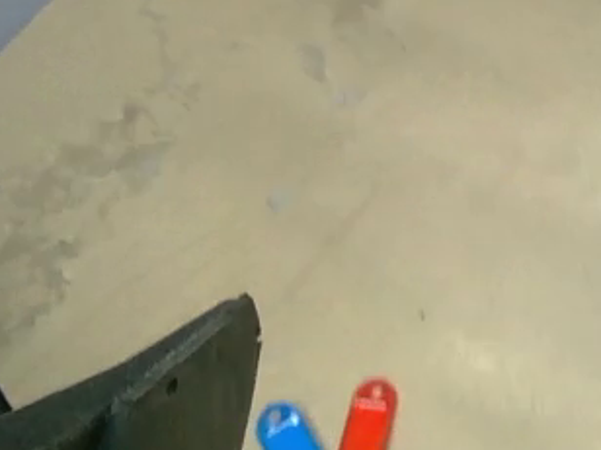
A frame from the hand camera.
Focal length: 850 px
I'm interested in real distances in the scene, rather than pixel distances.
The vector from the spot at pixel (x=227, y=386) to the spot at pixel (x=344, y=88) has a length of 37 centimeters.
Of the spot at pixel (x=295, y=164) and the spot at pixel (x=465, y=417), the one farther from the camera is the spot at pixel (x=295, y=164).
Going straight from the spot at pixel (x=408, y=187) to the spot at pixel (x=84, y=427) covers 35 centimeters.
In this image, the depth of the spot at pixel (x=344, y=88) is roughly 49 centimeters.
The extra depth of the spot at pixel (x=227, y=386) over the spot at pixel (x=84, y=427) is 4 centimeters.
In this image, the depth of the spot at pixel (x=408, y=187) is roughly 44 centimeters.
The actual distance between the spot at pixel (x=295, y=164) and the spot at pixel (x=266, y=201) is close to 3 centimeters.
